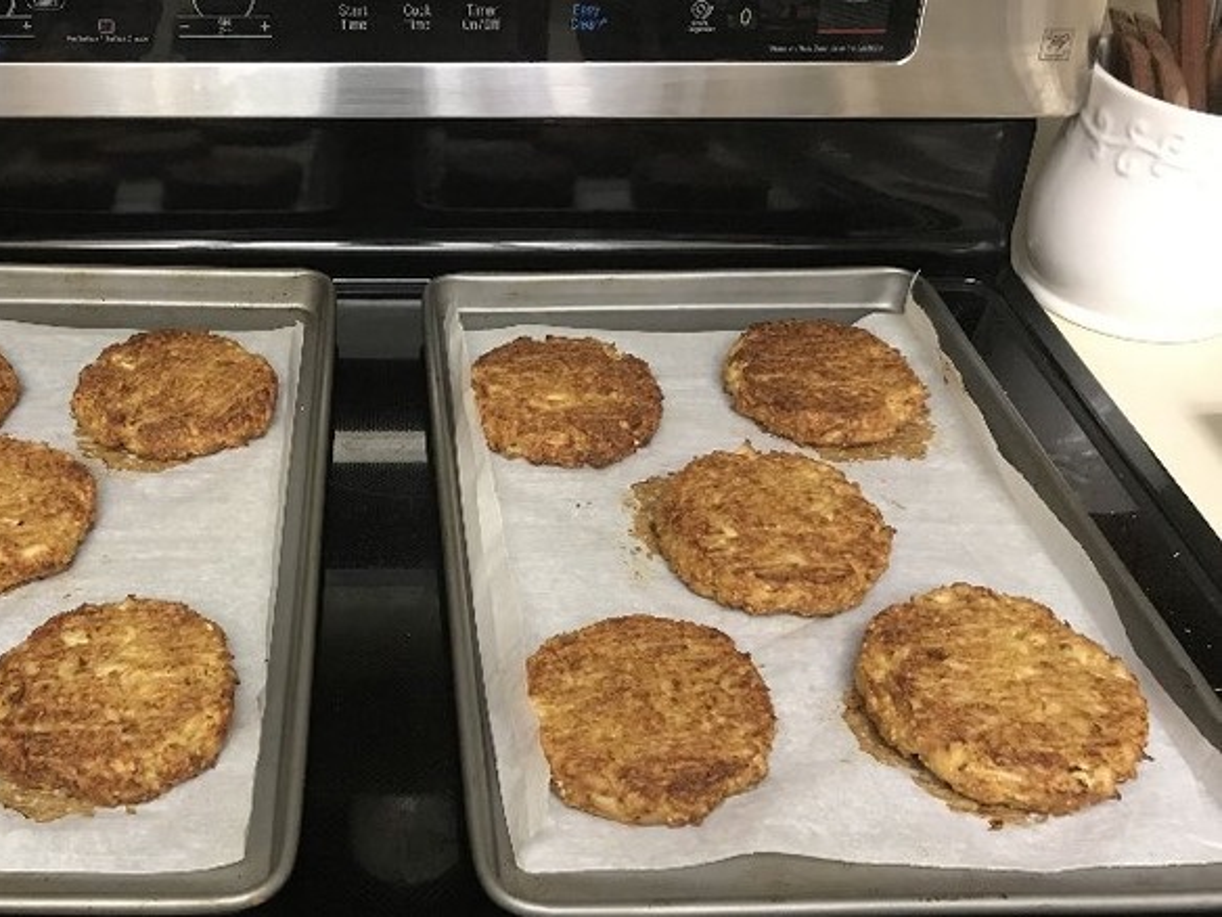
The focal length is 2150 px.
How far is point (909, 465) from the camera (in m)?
0.976
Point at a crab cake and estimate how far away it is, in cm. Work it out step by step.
Pixel: (1001, 700)
Edge pixels: (865, 637), (1141, 758)
Span in pixels = sqrt((1141 - 865)^2 + (758 - 637)^2) = 301 px
Real span ≈ 11.6 cm
Depth = focal length * real span / span in pixels = 2150 * 11.6 / 301 = 82.9 cm
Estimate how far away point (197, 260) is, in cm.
106.6
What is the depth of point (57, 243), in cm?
105.8
